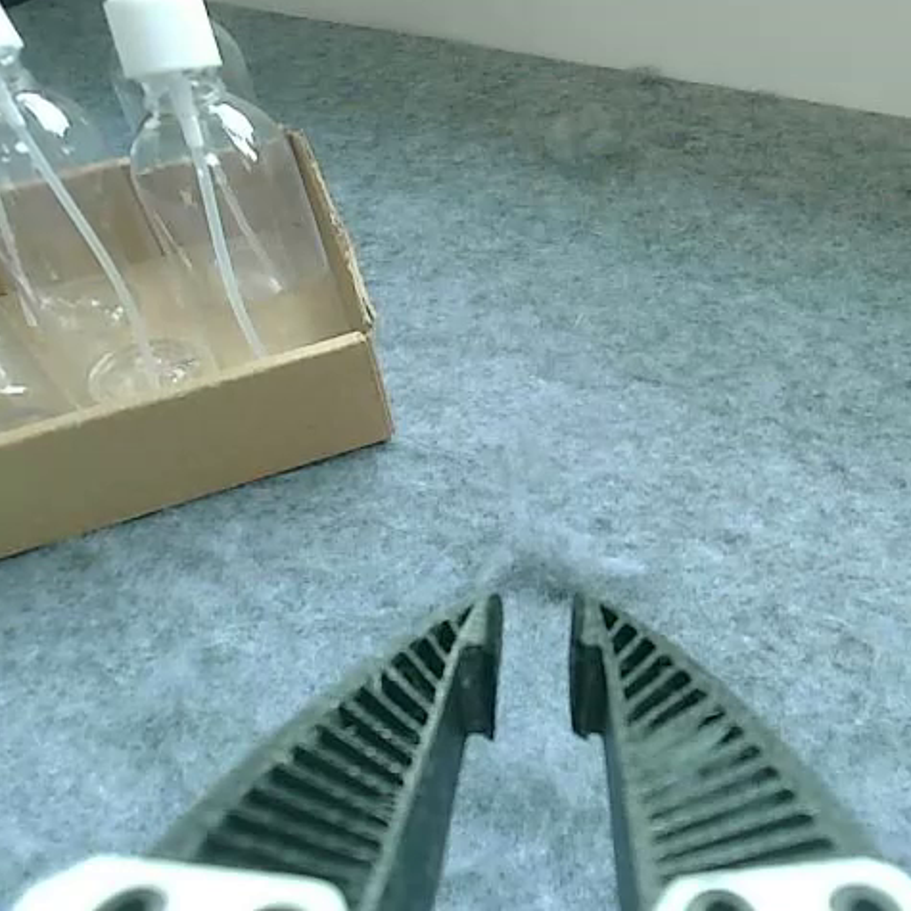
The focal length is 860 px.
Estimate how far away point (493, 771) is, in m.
0.193
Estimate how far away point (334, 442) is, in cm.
25.8
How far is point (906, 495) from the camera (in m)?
0.242
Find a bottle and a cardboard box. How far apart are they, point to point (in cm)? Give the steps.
Bottle: pixel (213, 167), depth ~ 21.8 cm
Cardboard box: pixel (91, 468), depth ~ 23.2 cm
Difference in the image plane ~ 8.5 cm
Depth difference = 23.2 - 21.8 = 1.4 cm
Total distance = sqrt(difference in the image plane**2 + depth difference**2) = sqrt(8.5**2 + 1.4**2) = 8.6 cm
